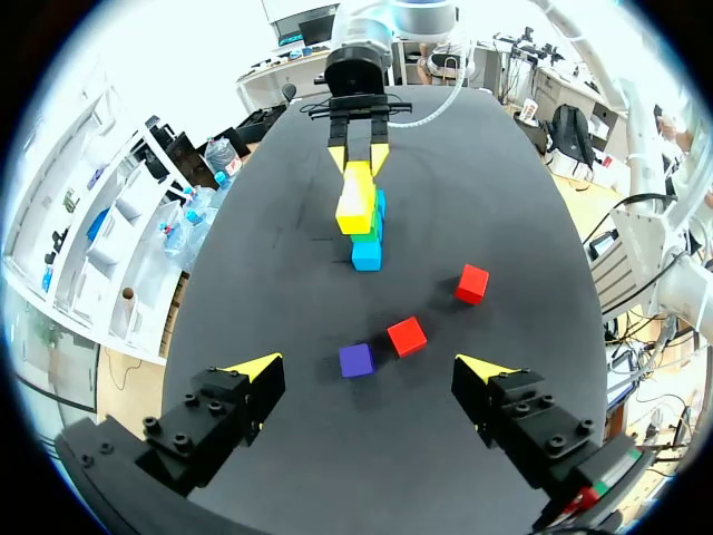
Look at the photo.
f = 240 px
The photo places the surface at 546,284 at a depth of 0.246 meters.
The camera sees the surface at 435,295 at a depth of 0.268 meters.
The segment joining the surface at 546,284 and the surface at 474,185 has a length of 0.195 meters.
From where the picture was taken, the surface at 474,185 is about 0.339 meters away.
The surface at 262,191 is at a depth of 0.414 meters.
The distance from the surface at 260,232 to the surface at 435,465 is 0.412 meters.
